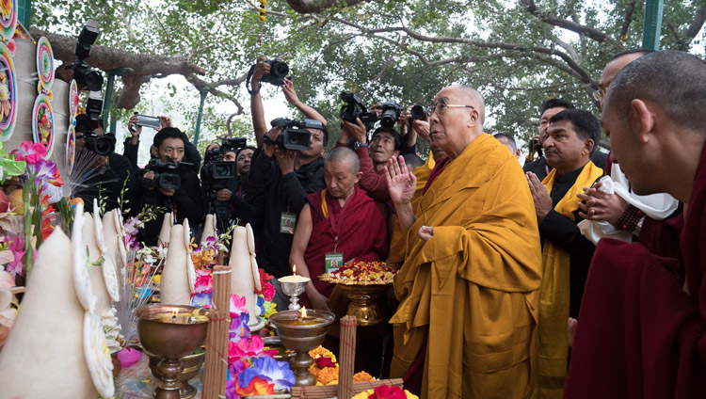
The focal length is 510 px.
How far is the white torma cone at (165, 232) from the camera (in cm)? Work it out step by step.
Edges: (170, 212), (162, 246)
Actual span ≈ 16.1 cm
Apparent span = √((170 - 162)² + (246 - 212)²) = 35 px
Depth = focal length × actual span / apparent span = 510 × 16.1 / 35 = 234.6 cm
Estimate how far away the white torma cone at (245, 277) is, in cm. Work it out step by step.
Edges: (246, 225), (250, 327)
Actual span ≈ 37.1 cm
Apparent span = √((250 - 246)² + (327 - 225)²) = 102 px
Depth = focal length × actual span / apparent span = 510 × 37.1 / 102 = 185.5 cm
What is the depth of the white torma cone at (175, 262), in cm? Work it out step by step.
Edges: (185, 220), (174, 305)
Actual span ≈ 28.3 cm
Apparent span = √((185 - 174)² + (305 - 220)²) = 86 px
Depth = focal length × actual span / apparent span = 510 × 28.3 / 86 = 167.8 cm
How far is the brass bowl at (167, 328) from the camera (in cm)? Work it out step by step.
Edges: (137, 332), (206, 332)
Actual span ≈ 16.1 cm
Apparent span = 206 - 137 = 69 px
Depth = focal length × actual span / apparent span = 510 × 16.1 / 69 = 119.0 cm
